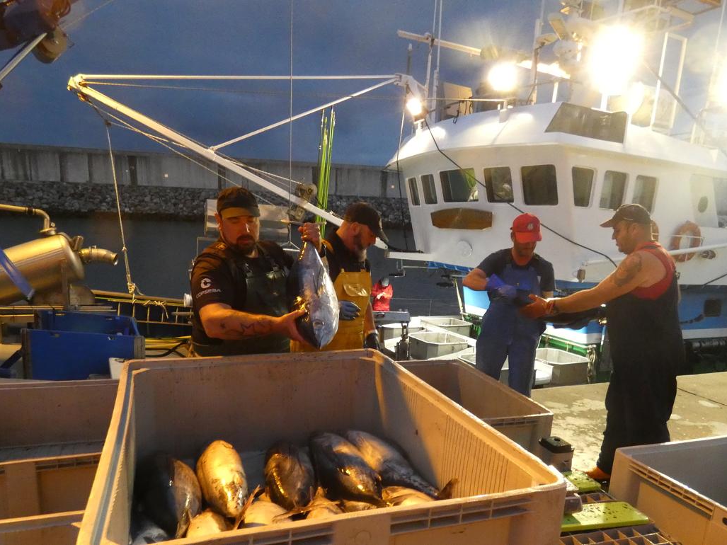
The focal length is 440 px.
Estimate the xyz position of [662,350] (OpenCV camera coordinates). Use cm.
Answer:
(194, 50, 290)

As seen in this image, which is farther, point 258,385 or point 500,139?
point 500,139

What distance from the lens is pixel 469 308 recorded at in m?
10.4

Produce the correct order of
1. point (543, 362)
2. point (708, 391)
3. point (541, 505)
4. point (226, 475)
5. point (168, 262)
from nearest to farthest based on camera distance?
point (541, 505)
point (226, 475)
point (708, 391)
point (543, 362)
point (168, 262)

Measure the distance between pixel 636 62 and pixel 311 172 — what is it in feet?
90.6

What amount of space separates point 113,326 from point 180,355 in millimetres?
1315

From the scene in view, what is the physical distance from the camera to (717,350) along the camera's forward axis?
1033 cm

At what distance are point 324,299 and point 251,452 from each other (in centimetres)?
78

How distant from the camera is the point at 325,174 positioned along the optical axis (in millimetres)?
8908

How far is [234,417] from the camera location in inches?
77.3

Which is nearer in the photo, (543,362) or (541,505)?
(541,505)

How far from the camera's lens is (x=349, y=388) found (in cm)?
210

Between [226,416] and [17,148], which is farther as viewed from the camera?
[17,148]

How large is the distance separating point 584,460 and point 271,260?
10.1ft

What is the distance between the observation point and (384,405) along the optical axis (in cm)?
200

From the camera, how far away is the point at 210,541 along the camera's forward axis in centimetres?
81

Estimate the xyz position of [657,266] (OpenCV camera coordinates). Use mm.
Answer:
(1879, -39, 2846)

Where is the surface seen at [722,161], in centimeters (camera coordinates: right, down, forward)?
(729, -227, 910)

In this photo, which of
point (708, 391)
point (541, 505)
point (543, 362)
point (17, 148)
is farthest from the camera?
point (17, 148)

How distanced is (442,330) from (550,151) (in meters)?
3.73

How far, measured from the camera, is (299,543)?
905mm

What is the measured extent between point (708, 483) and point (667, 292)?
3.76 feet

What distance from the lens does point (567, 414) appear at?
15.0 feet
